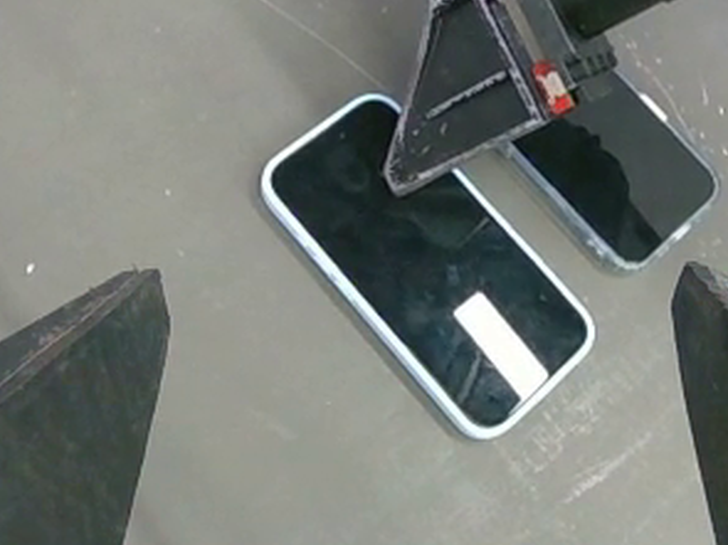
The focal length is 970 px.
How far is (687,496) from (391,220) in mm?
173

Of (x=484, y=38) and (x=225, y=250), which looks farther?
(x=225, y=250)

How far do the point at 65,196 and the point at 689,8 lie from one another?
0.325 m

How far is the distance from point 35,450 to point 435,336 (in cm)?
31.0

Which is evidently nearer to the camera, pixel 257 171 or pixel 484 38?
pixel 484 38

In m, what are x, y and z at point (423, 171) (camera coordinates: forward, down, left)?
(0.388, -0.041, -0.024)

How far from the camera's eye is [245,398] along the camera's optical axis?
0.399 metres

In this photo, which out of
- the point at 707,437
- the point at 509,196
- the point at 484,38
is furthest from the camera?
the point at 509,196

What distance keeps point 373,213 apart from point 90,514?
30.5cm

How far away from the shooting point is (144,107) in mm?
429

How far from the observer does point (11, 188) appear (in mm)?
409

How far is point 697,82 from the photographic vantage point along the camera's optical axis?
0.477m

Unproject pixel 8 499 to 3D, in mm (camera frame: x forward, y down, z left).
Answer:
(99, 22, 35)

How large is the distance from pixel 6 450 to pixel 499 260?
33.7cm

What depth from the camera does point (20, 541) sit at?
0.102 metres

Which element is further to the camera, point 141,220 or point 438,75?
point 141,220

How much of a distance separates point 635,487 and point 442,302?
11.2cm

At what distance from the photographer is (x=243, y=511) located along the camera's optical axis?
0.387 m

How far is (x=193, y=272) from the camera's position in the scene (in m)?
0.411

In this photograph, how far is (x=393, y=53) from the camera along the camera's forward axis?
1.494ft

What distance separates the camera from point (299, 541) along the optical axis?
387 millimetres

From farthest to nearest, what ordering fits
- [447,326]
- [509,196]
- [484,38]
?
[509,196]
[447,326]
[484,38]

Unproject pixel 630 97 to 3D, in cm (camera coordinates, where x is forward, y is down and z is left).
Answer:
(45.7, -8.5, -12.9)
